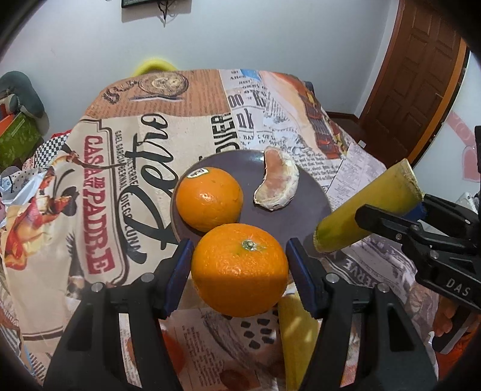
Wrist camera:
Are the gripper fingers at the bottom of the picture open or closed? Open, with fingers apart
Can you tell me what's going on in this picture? Black gripper fingers reach over a patterned cloth with a dark plate and some round orange fruit, while another black gripper on the right holds something yellow.
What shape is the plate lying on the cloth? The plate is round.
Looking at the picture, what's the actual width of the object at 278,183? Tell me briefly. I'd put it at 4.6 cm.
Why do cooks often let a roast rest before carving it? Resting helps the meat hold on to its juices when it's cut.
